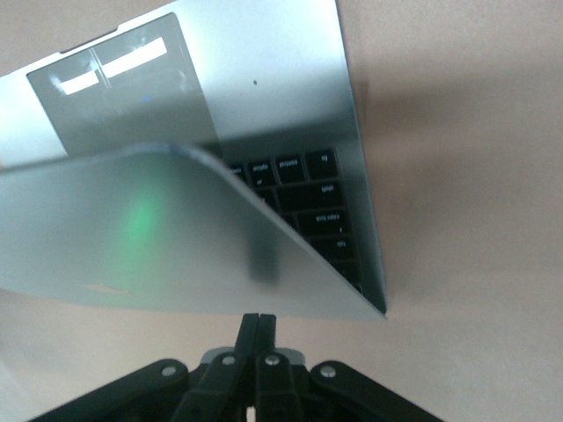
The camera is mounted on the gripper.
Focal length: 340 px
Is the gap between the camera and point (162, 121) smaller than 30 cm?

yep

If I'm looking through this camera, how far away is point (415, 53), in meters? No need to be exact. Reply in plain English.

Point (415, 53) appears at a camera distance of 0.16 m.

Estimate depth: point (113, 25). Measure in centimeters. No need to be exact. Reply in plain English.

From where the picture was taken, point (113, 25) is about 21 cm away.

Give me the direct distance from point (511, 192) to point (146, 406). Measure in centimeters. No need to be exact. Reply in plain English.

As the crow flies, point (511, 192) to point (146, 406) is 19 cm.

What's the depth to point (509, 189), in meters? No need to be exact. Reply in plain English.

Point (509, 189) lies at roughly 0.17 m from the camera.

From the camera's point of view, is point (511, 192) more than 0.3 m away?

nope

